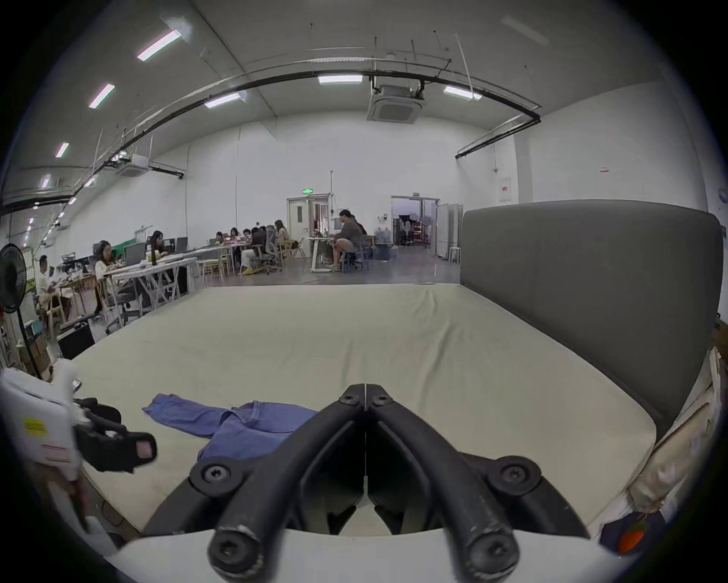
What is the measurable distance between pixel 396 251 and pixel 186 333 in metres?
6.241

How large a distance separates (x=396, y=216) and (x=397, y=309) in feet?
23.828

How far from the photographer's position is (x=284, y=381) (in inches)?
19.26

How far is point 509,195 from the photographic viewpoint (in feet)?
19.912

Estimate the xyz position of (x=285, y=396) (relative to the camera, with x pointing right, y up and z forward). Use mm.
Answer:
(-179, -239, 434)

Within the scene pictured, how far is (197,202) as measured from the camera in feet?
19.822

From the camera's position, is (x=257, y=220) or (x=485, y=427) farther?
(x=257, y=220)

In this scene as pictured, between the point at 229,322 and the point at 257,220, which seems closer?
the point at 229,322

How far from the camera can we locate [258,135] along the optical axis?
5.675m

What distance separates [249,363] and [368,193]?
707.2 centimetres

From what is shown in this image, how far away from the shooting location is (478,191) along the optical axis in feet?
22.408

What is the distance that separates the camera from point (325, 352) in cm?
63.0

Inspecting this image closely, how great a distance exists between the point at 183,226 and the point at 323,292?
8777 mm

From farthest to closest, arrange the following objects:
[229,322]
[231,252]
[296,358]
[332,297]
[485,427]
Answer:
[231,252] > [332,297] > [229,322] > [296,358] > [485,427]

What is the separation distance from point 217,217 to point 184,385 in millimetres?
8186

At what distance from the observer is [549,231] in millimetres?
586

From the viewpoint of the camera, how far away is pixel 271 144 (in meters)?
5.846

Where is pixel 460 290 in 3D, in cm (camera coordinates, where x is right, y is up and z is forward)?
(61.1, 0.6, 127.4)

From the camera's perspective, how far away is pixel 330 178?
6.437 meters

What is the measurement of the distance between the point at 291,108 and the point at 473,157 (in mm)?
6727

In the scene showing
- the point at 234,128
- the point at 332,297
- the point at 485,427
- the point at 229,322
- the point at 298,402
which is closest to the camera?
the point at 485,427

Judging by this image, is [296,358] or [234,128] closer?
[296,358]

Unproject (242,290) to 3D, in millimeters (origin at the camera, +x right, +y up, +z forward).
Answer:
(-845, 12, 1354)
